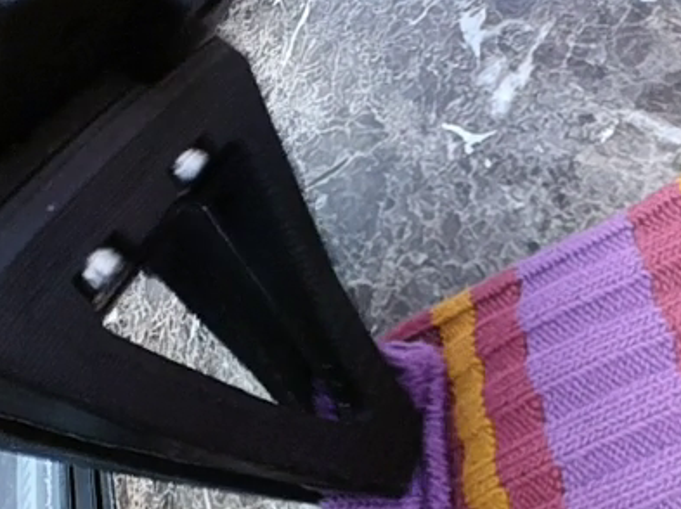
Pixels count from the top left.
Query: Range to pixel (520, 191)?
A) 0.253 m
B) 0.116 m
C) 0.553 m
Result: B
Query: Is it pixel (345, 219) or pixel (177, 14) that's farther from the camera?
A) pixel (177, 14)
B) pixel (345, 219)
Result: B
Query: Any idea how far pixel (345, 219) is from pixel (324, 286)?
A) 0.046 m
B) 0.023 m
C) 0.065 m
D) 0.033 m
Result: C
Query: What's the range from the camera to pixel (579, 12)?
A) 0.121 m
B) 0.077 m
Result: A
